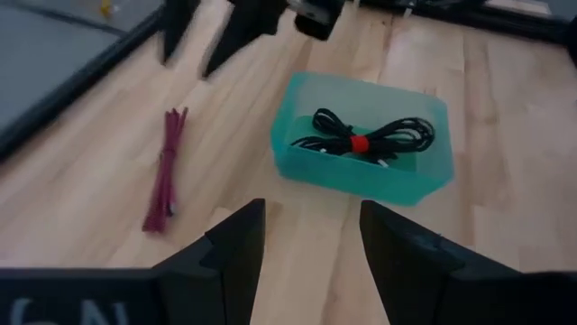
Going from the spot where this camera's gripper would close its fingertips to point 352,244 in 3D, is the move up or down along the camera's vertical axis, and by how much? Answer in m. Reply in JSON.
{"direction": "down", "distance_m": 0.062}

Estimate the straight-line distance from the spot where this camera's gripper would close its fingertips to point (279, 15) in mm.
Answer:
179

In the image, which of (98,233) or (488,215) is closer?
(98,233)

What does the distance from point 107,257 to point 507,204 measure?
0.441m

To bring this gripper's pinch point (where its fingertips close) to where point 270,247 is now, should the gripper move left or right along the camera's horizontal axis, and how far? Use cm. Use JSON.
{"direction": "left", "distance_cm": 3.0}

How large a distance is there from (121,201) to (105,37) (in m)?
2.120

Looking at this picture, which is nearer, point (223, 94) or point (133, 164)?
point (133, 164)

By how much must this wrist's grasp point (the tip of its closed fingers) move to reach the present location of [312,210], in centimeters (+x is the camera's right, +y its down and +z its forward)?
(1.4, 3.1, 21.3)

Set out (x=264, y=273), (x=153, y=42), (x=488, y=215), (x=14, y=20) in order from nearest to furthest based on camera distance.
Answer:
1. (x=264, y=273)
2. (x=488, y=215)
3. (x=153, y=42)
4. (x=14, y=20)

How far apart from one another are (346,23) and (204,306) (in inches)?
23.88

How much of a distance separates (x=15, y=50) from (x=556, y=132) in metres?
2.578

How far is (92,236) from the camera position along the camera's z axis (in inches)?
11.34

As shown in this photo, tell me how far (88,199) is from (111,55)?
9.67 inches

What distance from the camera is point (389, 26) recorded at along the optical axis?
0.568 meters

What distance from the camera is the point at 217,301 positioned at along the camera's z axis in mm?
55

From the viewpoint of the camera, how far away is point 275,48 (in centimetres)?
50.1

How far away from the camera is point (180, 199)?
0.320 m

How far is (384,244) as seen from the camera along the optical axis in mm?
85

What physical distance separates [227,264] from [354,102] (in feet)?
1.149

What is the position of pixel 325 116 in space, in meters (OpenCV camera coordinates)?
(0.046, -0.066, 0.387)

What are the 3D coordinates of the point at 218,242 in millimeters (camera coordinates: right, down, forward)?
(-17, 18, 70)

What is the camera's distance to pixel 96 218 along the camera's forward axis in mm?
299

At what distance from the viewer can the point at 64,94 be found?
38.1cm

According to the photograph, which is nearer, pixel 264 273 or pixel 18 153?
pixel 264 273

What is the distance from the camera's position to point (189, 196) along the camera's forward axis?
32.2 cm

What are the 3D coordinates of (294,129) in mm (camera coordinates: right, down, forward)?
(5, -48, 387)

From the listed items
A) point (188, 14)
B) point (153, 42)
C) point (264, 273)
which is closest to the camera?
point (188, 14)
